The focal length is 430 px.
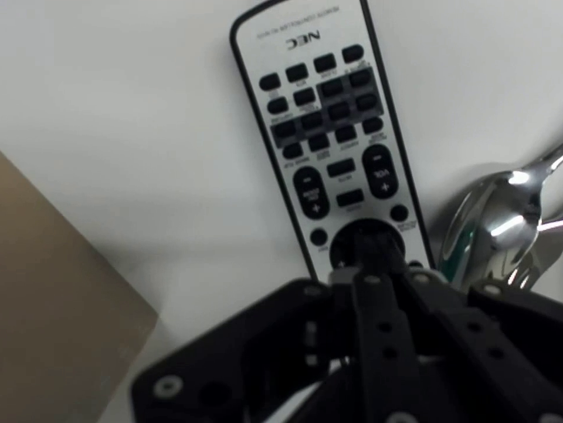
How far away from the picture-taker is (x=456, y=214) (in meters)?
0.18

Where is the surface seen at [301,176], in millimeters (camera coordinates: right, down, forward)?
(8, -14, 167)

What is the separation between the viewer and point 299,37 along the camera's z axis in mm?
155

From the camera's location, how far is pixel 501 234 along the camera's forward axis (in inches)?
6.90

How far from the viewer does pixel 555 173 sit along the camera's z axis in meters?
0.18

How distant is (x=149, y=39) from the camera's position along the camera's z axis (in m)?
0.17

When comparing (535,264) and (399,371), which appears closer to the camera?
(399,371)

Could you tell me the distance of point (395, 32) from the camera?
171 millimetres

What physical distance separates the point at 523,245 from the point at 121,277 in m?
0.18

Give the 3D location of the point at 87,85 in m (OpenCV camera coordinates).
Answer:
(-0.080, -0.052, 0.181)

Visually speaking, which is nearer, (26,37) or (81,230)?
(26,37)

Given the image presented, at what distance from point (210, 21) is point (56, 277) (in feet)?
0.39

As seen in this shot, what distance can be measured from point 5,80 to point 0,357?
11.4 centimetres

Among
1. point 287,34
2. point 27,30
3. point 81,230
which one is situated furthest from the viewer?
point 81,230

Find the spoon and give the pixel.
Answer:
(494,225)

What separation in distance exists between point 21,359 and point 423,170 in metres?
0.16

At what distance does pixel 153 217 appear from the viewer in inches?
7.72

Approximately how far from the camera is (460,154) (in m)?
0.18

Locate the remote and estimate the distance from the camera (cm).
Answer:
[331, 158], 16.7 cm
